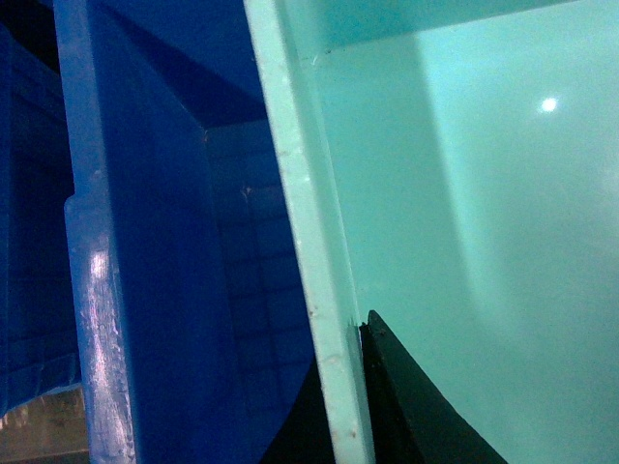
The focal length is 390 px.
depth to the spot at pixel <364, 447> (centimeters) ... 6.0
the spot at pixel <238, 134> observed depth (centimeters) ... 34.9
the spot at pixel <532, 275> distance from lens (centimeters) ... 14.5
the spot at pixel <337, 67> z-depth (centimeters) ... 14.4
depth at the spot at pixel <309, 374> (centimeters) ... 7.6
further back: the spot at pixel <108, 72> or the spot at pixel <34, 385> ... spot at pixel <34, 385>
